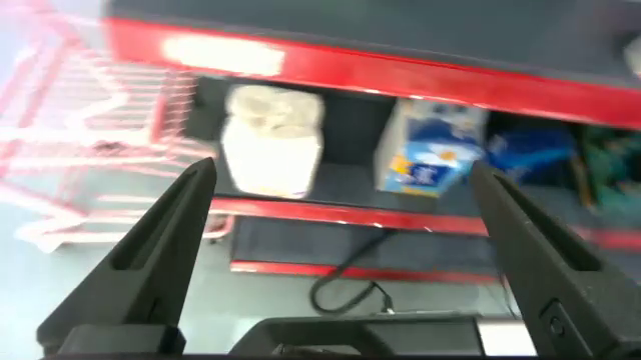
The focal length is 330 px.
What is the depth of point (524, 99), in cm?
34.0
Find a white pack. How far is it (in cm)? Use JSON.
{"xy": [272, 140], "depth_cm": 57.2}
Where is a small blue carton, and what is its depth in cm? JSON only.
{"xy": [429, 145], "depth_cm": 55.2}
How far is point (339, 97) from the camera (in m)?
0.808
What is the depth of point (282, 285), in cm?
113.5
